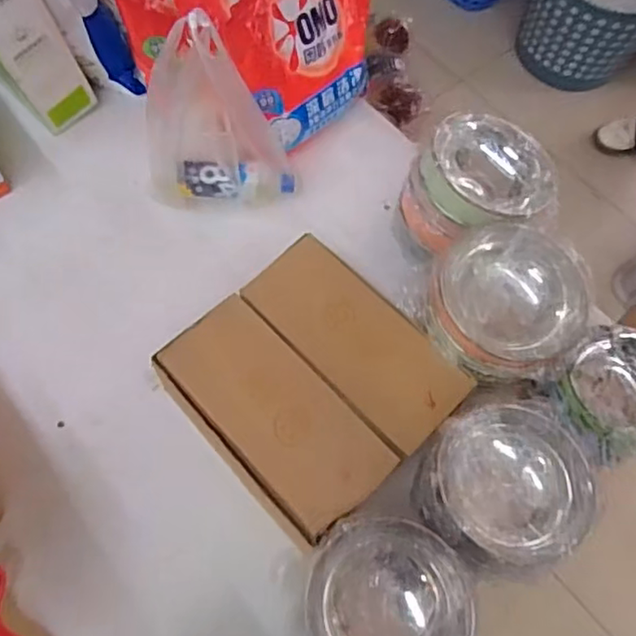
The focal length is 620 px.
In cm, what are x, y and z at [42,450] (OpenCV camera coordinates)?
(-35.3, 16.9, 77.9)

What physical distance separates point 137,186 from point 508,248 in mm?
551

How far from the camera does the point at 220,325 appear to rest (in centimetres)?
71.5

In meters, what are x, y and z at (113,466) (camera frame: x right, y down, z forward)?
(-0.262, 0.188, 0.786)

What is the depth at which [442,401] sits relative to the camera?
71.6cm

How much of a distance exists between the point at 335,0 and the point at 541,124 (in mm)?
1095

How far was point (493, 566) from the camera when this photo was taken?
2.029 feet

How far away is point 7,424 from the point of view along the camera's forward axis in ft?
2.567

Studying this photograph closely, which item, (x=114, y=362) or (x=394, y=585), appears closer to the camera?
(x=394, y=585)

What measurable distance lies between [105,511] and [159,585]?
11.0 centimetres

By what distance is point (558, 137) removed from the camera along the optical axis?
1753 mm

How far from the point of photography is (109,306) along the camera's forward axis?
0.860 meters

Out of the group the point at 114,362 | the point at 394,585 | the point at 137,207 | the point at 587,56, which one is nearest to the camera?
the point at 394,585

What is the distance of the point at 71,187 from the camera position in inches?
36.69

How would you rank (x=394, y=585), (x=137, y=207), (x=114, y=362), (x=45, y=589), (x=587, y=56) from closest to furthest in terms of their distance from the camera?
(x=394, y=585)
(x=45, y=589)
(x=114, y=362)
(x=137, y=207)
(x=587, y=56)

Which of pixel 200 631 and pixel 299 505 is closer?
pixel 299 505

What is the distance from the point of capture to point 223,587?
743 mm

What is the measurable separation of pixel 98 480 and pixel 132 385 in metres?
0.126

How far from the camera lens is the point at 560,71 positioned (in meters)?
1.775

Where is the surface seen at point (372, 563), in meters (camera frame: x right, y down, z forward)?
(0.052, 0.243, 0.640)

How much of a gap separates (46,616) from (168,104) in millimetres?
622

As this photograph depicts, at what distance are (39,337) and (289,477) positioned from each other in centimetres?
42.2

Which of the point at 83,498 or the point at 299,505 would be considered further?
the point at 83,498
